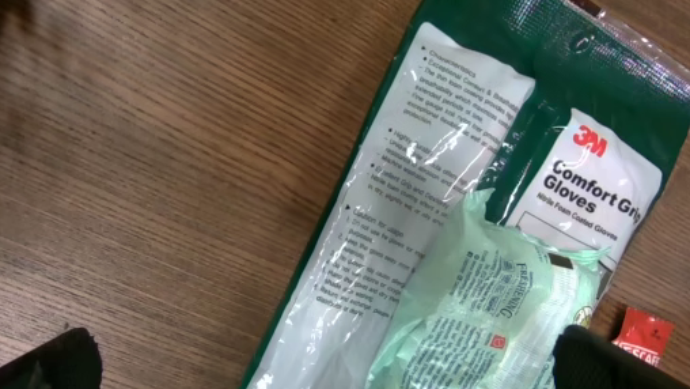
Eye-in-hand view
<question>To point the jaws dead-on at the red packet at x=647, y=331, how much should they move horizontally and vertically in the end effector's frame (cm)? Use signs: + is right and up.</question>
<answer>[+14.6, -7.2]</answer>
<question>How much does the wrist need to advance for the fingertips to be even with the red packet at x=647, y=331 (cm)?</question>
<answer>8.2</answer>
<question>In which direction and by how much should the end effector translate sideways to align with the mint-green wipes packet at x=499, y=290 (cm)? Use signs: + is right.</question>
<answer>+5.7</answer>
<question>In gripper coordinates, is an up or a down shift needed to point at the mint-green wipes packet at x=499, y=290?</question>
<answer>down</answer>
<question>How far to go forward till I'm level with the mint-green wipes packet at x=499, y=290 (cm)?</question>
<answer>4.8</answer>
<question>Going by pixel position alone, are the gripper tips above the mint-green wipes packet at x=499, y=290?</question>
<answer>no</answer>
